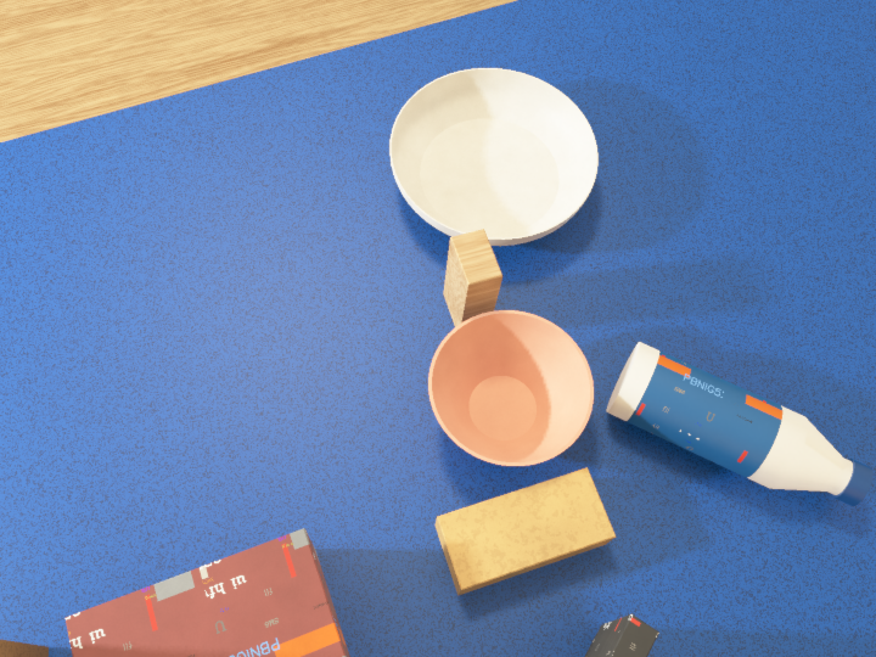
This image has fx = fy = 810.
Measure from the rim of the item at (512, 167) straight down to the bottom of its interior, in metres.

0.034

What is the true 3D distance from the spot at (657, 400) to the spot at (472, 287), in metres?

0.149

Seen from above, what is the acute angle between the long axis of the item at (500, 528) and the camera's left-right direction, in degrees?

19

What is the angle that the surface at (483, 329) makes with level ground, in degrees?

63

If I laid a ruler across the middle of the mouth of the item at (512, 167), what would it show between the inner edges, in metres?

0.165

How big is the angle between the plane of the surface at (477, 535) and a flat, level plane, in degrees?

0

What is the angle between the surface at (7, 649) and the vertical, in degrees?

0

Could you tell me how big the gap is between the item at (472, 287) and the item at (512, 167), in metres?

0.020

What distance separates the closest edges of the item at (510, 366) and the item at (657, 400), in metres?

0.020

